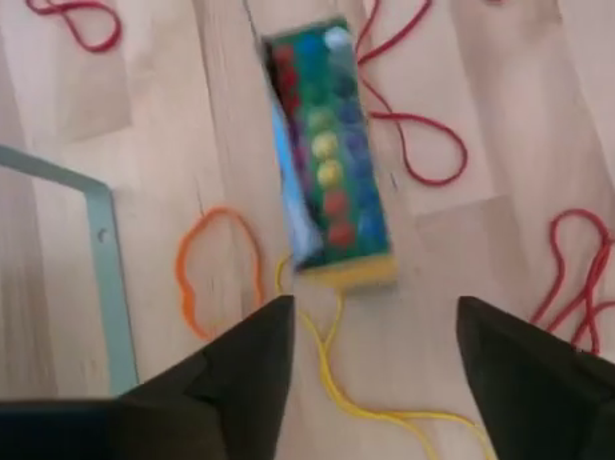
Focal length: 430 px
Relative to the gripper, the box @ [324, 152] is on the left.
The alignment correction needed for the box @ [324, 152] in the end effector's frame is 1.4 centimeters left and 3.8 centimeters up.
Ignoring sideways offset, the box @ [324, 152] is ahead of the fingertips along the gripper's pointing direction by 2.8 centimeters.
